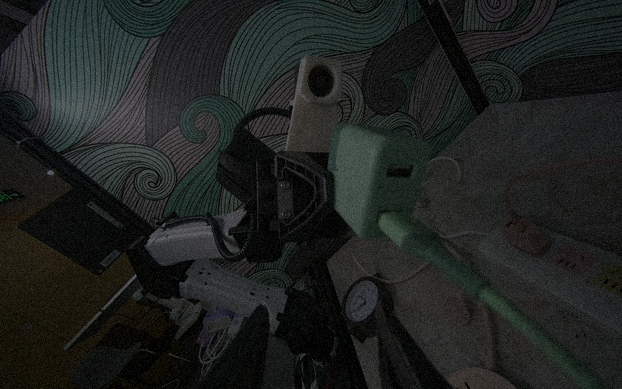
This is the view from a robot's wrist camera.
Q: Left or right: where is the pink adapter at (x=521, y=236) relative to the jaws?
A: right
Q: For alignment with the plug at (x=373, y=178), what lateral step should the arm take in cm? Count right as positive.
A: 2.2
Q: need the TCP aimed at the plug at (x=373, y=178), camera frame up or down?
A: up
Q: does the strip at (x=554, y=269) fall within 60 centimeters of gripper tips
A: yes
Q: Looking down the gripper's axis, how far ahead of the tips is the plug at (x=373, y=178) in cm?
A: 1.4
